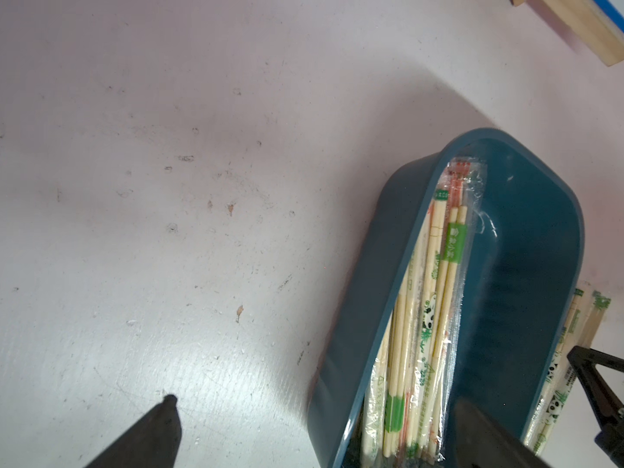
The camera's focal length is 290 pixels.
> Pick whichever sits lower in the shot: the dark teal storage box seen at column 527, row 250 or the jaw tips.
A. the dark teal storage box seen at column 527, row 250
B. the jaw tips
B. the jaw tips
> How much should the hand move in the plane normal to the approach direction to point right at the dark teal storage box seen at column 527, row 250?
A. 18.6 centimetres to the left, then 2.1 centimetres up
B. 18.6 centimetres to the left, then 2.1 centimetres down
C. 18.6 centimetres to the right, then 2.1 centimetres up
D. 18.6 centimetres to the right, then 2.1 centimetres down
D. 18.6 centimetres to the right, then 2.1 centimetres down
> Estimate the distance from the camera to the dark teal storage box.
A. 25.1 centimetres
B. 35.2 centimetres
A. 25.1 centimetres
